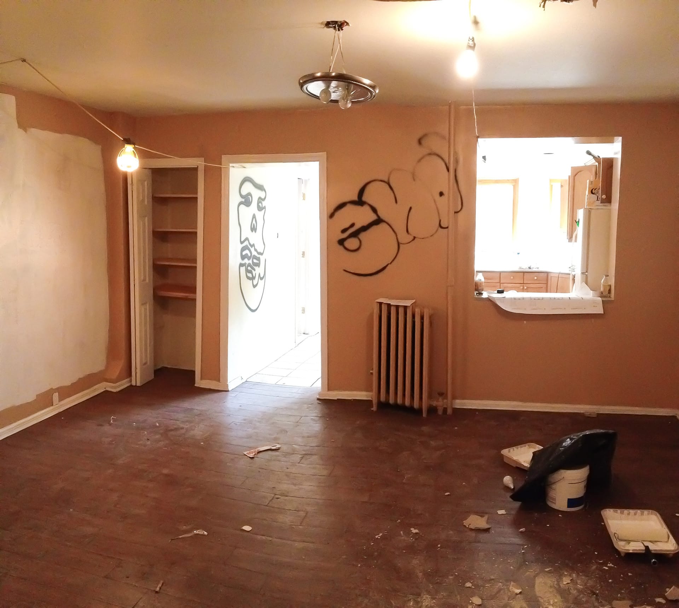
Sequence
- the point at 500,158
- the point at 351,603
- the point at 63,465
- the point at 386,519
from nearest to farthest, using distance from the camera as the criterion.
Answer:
1. the point at 351,603
2. the point at 386,519
3. the point at 63,465
4. the point at 500,158

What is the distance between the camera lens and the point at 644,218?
397cm

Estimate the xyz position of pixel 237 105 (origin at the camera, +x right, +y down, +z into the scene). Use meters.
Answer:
(-0.78, -1.53, 4.11)

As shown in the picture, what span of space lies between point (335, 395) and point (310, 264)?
9.21 ft

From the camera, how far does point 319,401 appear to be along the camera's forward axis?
434 cm

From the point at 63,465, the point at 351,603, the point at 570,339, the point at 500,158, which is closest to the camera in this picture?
the point at 351,603

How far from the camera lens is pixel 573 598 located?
2.06m

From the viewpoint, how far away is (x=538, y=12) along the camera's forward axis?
234 cm

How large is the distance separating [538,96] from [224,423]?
321cm

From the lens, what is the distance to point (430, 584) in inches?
84.4

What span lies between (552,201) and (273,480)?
18.2 feet

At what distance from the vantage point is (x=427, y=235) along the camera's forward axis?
13.7 feet

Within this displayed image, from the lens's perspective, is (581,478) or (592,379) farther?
(592,379)

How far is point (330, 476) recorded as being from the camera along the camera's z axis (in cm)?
306

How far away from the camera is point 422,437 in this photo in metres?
3.63

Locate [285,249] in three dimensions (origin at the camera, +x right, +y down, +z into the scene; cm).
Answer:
(-60, -62, 601)

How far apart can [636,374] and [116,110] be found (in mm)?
4597

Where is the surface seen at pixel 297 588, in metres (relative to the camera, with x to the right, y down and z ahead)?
(-0.17, 1.13, 2.12)

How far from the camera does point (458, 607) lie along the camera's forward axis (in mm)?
2006

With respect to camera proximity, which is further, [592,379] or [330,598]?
[592,379]

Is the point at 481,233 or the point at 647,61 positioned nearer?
the point at 647,61

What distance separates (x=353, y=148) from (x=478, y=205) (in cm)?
345

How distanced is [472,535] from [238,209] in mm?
3235
